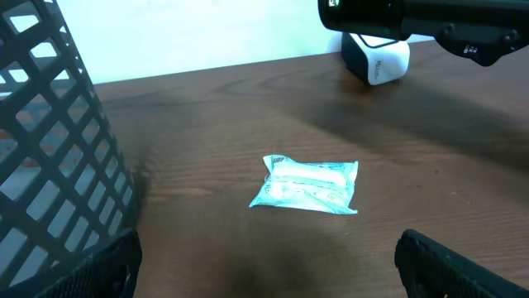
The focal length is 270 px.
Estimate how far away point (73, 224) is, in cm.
20.5
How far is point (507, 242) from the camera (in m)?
0.273
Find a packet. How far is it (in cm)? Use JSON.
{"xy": [309, 186], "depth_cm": 31.9}
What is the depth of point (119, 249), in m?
0.086
